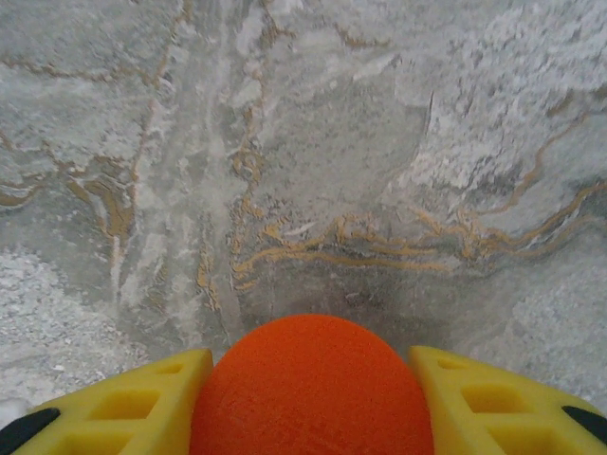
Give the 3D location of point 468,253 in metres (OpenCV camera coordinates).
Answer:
(0.049, 0.008, 0.112)

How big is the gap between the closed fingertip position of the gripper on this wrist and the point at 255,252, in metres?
0.042

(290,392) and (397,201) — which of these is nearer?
(290,392)

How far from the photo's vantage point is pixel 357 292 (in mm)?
115

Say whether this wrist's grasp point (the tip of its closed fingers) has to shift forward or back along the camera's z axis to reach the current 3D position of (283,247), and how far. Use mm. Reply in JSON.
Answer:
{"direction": "forward", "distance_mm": 25}

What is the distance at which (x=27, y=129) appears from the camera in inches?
5.30

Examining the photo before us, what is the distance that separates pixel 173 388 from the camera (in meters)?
0.071

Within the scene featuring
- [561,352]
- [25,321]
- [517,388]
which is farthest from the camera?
[25,321]

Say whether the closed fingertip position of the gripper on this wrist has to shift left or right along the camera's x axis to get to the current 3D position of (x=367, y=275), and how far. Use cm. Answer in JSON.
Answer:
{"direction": "right", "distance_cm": 1.8}

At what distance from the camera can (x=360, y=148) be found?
119mm

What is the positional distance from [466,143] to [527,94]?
2.4 centimetres

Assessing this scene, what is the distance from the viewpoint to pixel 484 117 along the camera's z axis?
0.115 metres

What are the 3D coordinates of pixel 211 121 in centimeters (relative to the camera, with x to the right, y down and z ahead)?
(-3.2, -3.6, 12.6)

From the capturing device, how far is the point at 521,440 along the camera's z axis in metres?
0.058

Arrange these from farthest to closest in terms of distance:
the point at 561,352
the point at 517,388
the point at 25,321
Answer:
the point at 25,321
the point at 561,352
the point at 517,388

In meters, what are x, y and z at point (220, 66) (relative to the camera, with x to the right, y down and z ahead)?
(-0.029, -0.056, 0.128)

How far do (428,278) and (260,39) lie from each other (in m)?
0.097

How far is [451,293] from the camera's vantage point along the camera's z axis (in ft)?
0.365

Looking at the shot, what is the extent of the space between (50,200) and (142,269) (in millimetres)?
44

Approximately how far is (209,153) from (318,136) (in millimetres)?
37

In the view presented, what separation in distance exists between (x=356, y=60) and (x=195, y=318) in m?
0.100

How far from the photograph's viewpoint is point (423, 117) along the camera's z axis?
0.385 feet

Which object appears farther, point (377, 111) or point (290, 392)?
point (377, 111)

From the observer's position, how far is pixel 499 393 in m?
0.071

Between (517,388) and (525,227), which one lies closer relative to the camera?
(517,388)

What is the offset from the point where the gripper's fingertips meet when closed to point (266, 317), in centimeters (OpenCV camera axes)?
(-1.3, -0.7, 2.4)
